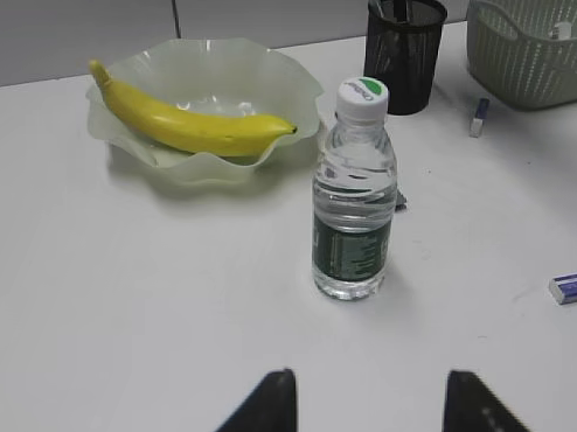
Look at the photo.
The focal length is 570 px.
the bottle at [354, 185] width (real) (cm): 5.6
